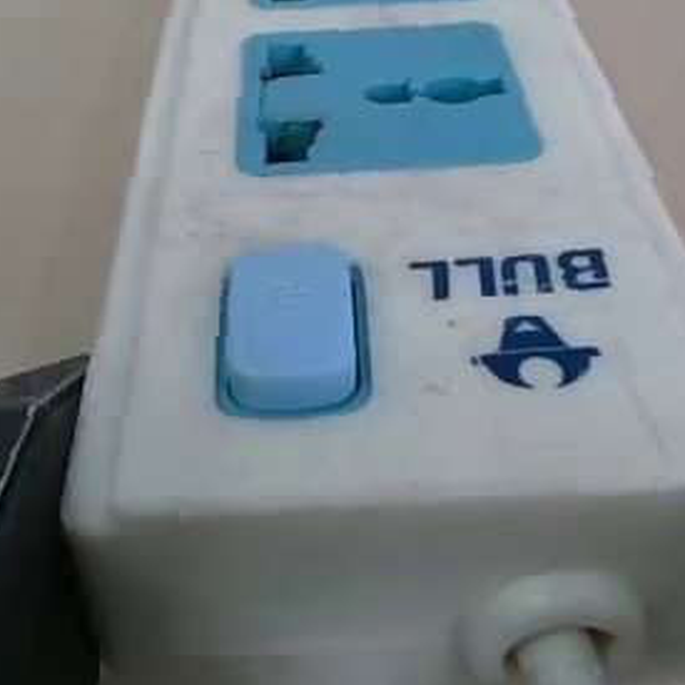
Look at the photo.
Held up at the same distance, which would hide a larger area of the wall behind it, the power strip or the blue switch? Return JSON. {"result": "the power strip"}
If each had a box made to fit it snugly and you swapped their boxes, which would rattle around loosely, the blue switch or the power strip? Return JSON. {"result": "the blue switch"}
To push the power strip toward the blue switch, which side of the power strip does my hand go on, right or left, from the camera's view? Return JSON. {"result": "right"}
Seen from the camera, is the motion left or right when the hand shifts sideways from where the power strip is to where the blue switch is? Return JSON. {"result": "left"}
